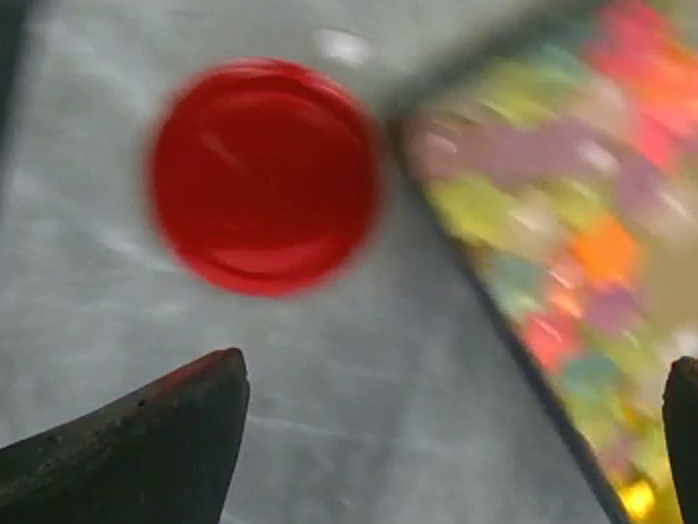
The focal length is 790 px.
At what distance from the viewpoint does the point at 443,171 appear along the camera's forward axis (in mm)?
222

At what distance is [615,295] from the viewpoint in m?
0.239

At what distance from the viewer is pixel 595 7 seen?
21.5 centimetres

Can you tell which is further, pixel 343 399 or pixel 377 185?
pixel 343 399

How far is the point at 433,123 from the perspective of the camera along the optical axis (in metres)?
0.220

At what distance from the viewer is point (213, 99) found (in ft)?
0.708

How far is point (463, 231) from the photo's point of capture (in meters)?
0.227

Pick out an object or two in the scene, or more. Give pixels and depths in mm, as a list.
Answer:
- red disc [263,177]: 220 mm

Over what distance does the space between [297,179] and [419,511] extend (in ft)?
0.409

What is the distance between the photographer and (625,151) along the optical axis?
0.223 meters

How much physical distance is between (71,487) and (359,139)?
0.485 feet

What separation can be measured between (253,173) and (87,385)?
82 millimetres

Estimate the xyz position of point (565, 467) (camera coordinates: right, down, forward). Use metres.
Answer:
(0.076, 0.073, 0.270)

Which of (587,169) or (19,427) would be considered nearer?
(587,169)

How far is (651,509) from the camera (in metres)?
0.259

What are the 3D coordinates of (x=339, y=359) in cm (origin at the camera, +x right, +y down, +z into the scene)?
(-0.3, 3.0, 24.9)

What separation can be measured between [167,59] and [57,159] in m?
0.040
